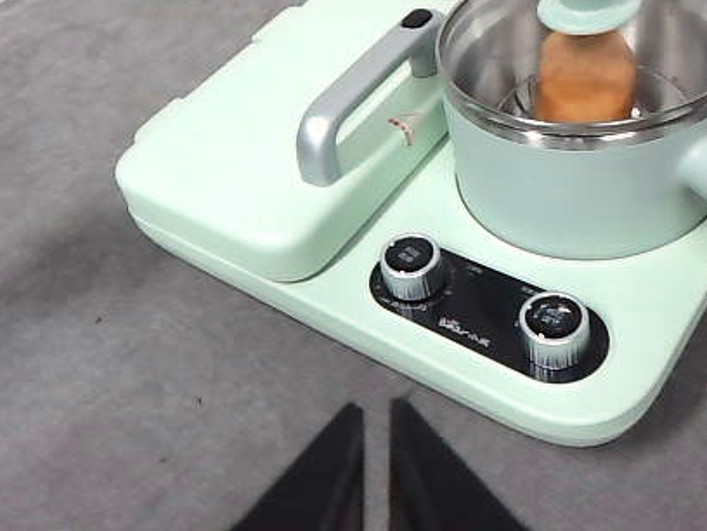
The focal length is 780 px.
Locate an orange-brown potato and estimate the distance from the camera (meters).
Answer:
[584,78], 0.388 meters

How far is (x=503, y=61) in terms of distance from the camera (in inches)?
17.36

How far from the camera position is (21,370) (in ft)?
1.72

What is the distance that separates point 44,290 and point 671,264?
421 millimetres

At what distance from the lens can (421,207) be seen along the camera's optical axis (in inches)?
18.29

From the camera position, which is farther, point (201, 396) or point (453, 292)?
point (201, 396)

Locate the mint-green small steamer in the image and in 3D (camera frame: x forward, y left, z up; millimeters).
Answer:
(593, 183), at (372, -115, 40)

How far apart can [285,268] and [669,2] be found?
25.3cm

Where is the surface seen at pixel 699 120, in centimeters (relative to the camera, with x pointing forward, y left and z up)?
(35.3, -15.8, 6.6)

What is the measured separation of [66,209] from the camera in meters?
0.62

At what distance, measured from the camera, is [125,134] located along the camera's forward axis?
0.68m

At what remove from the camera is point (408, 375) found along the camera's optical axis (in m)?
0.42

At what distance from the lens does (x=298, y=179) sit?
1.489 feet

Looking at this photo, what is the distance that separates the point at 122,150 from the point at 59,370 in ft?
0.72

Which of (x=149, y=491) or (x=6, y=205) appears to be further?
(x=6, y=205)

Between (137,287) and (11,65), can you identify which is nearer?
(137,287)

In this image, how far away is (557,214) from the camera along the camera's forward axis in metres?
0.39

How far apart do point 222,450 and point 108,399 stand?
0.09 meters

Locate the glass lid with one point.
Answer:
(596,32)

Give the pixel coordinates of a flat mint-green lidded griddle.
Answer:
(264, 150)

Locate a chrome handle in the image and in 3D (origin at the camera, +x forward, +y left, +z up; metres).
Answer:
(352,104), at (0.436, 0.000, 0.090)

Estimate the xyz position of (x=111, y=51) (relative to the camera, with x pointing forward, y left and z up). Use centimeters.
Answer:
(77.4, 23.9, 21.2)
